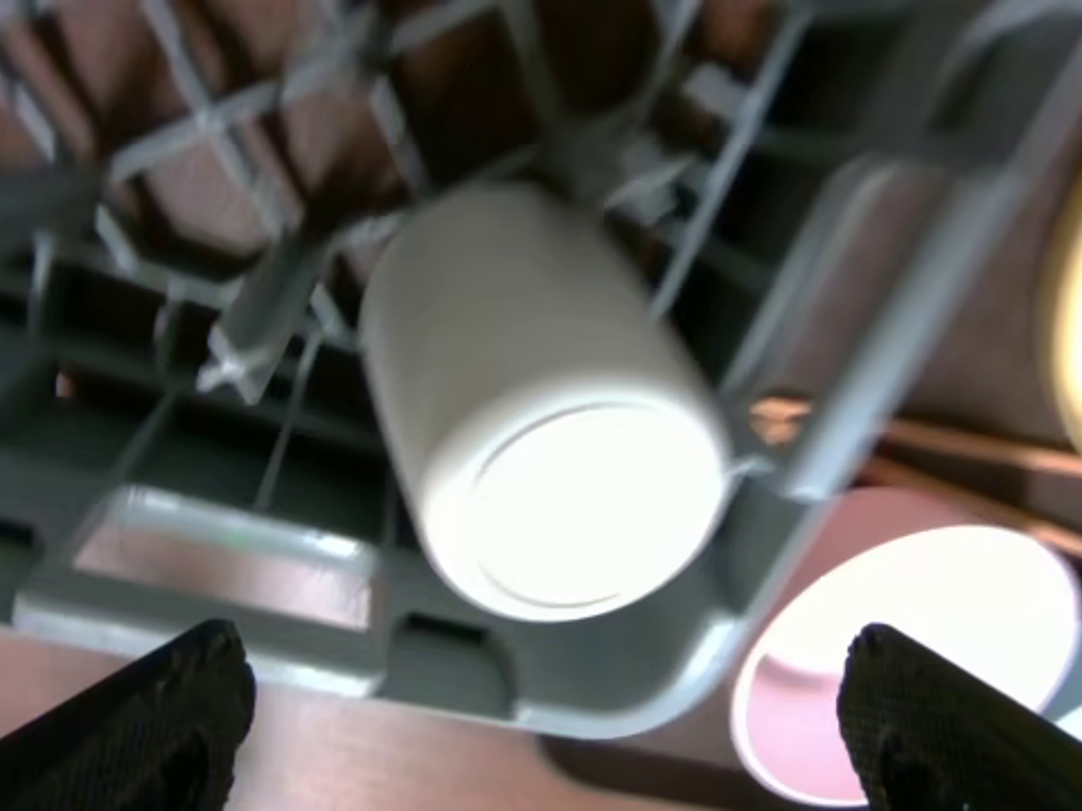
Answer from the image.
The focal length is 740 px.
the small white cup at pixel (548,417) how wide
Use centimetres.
Close to 5.8 cm.
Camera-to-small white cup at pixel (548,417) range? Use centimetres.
The depth is 12.0 cm.
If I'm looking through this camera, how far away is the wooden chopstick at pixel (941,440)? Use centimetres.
Maybe 26.1 cm.
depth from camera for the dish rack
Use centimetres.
Around 19.5 cm.
